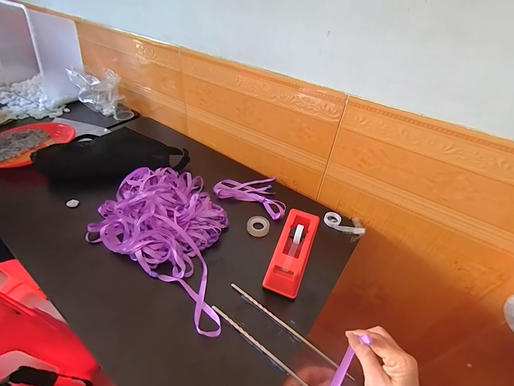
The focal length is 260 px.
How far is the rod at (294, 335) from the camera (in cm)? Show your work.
Opposite edges: (230, 284), (354, 380)
True size ≈ 24.7 cm
Apparent size = √((354 - 230)² + (380 - 284)²) = 157 px
Distance = focal length · true size / apparent size = 260 · 24.7 / 157 = 40.9 cm
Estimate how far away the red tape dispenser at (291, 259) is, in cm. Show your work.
Opposite edges: (305, 212), (277, 293)
True size ≈ 15.9 cm
Apparent size = √((305 - 277)² + (293 - 212)²) = 86 px
Distance = focal length · true size / apparent size = 260 · 15.9 / 86 = 48.1 cm
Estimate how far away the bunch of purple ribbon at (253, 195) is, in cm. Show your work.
Opposite edges: (214, 186), (285, 214)
True size ≈ 18.2 cm
Apparent size = √((285 - 214)² + (214 - 186)²) = 76 px
Distance = focal length · true size / apparent size = 260 · 18.2 / 76 = 62.3 cm
